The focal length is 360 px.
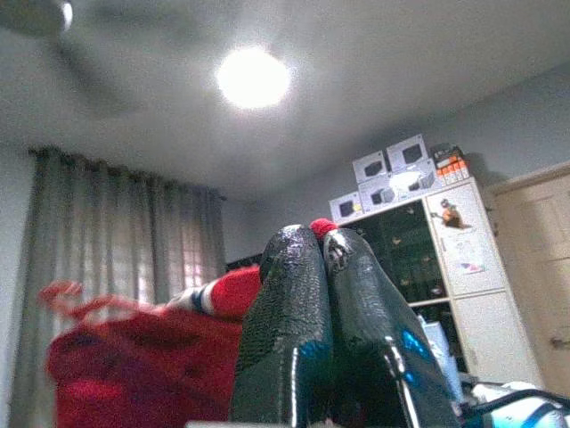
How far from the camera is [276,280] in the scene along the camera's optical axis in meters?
0.069

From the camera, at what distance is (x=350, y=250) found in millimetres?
78

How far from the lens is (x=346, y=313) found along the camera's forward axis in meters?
0.065

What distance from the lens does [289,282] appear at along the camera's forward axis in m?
0.068

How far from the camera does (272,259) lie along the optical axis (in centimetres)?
7.9

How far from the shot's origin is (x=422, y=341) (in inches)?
2.43

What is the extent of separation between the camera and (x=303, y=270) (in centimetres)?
7.0

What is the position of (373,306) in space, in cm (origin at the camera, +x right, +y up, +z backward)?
(1.5, -1.5, -6.3)

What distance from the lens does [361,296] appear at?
6.6 centimetres

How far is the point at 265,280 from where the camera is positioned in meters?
0.073
